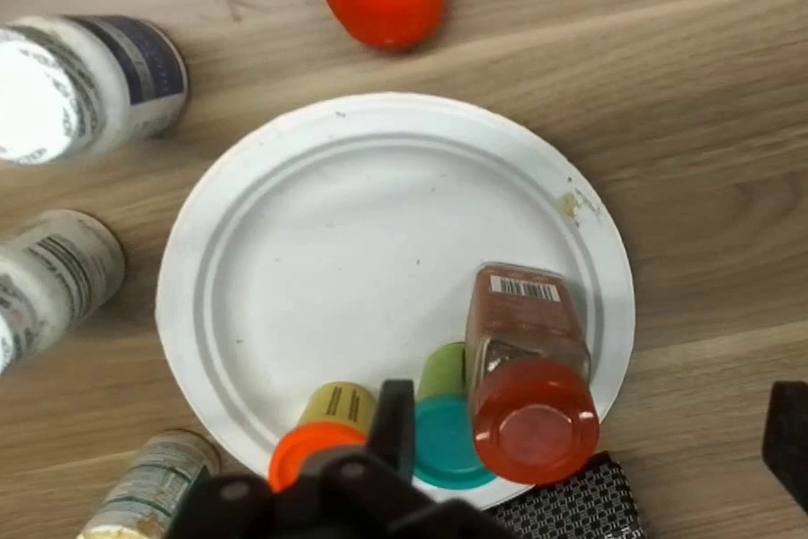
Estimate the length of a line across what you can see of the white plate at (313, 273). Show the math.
Actual size ≈ 21.0 cm
Opposite edges: (155, 308), (619, 234)
Size in the image = √((619 − 155)² + (308 − 234)²) = 470 px
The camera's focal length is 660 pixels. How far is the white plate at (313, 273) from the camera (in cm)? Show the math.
Distance from the camera = focal length × actual size / size in the image = 660 × 21.0 / 470 = 29.5 cm
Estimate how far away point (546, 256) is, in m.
0.304
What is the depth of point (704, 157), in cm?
29.2
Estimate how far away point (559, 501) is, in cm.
33.8
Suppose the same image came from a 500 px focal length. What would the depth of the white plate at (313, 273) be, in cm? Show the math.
Distance from the camera = focal length × actual size / size in the image = 500 × 21.0 / 470 = 22.3 cm
